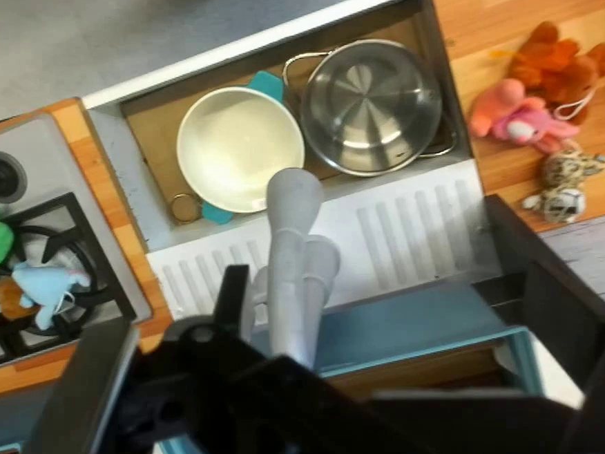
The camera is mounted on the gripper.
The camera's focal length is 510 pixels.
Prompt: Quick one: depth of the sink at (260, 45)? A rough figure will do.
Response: 45 cm

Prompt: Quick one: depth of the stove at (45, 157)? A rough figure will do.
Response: 47 cm

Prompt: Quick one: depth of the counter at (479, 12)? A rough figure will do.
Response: 41 cm

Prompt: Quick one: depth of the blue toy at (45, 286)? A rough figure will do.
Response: 46 cm

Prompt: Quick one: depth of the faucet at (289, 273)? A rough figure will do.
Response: 28 cm

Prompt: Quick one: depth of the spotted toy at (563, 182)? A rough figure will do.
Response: 41 cm

